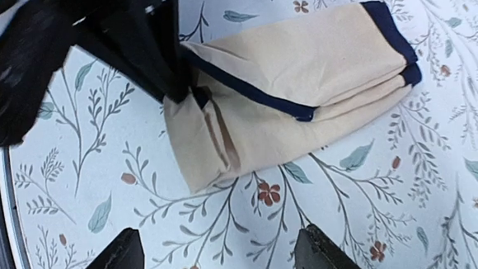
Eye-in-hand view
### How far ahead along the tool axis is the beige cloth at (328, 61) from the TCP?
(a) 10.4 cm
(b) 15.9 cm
a

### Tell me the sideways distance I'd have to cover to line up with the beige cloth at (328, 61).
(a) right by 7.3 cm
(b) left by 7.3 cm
a

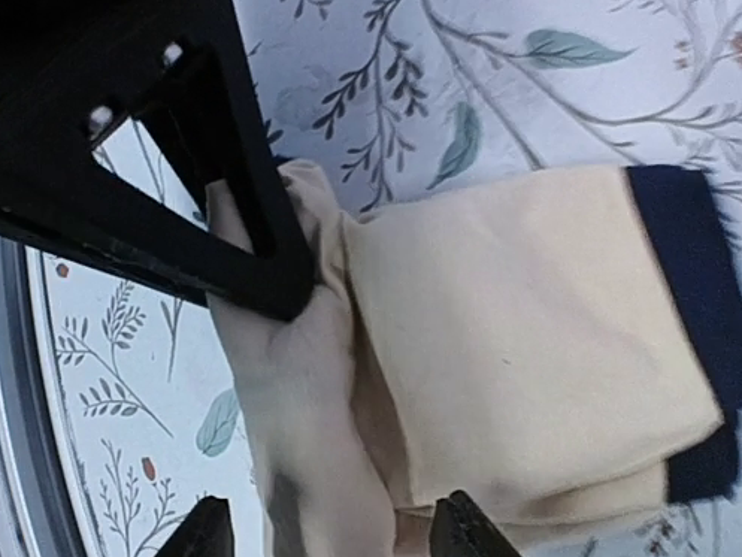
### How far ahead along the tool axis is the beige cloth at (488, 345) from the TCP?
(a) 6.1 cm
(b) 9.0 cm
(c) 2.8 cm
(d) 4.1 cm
c

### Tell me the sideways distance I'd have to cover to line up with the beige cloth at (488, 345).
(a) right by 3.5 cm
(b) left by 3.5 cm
a

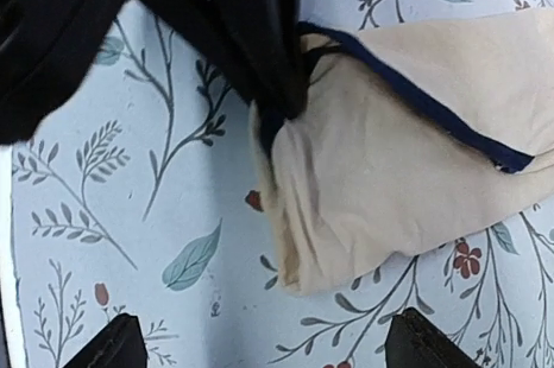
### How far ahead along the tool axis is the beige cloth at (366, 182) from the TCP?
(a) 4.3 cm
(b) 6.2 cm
b

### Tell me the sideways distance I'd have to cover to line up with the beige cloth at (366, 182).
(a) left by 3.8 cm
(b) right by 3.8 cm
b

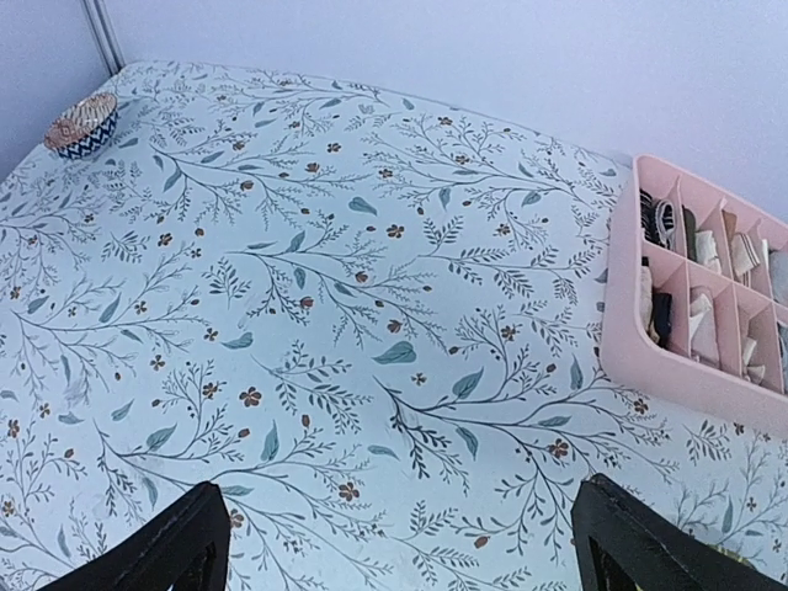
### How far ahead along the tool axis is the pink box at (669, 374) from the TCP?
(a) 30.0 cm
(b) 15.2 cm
b

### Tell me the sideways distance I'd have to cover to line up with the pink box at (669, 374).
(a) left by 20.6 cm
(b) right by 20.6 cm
b

